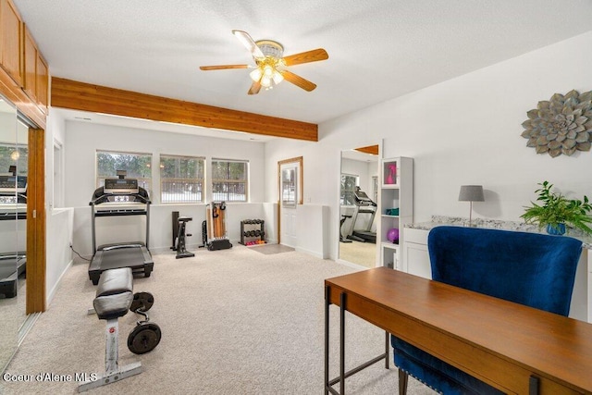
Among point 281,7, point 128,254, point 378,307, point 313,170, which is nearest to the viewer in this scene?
point 378,307

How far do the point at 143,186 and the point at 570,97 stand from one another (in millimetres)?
7166

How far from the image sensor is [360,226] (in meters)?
5.19

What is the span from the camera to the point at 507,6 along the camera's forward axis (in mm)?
2162

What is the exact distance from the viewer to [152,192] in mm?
6293

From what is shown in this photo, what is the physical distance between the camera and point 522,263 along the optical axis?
1.54m

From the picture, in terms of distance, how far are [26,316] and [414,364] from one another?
147 inches

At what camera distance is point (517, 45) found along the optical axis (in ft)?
8.98

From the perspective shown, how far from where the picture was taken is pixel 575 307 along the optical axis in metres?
2.36

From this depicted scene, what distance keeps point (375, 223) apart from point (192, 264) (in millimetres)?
3436

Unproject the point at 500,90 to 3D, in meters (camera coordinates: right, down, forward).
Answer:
(2.33, -1.22, 3.09)

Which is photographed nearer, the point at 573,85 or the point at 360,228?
the point at 573,85

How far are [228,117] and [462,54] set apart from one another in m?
3.51

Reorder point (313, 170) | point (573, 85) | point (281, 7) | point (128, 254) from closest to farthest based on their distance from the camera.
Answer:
point (281, 7) < point (573, 85) < point (128, 254) < point (313, 170)

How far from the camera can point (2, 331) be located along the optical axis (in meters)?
2.14

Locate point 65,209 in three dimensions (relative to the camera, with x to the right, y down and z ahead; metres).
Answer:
(-3.90, 0.20, 4.59)

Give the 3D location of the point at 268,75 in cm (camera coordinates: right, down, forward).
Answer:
(-27, -119, 266)

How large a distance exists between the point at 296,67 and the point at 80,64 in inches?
98.0

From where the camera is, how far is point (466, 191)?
3033 millimetres

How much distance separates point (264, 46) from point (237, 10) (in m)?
0.48

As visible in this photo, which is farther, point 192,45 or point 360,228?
point 360,228

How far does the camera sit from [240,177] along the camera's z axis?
7.68 metres

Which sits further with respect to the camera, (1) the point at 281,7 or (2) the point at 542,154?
(2) the point at 542,154
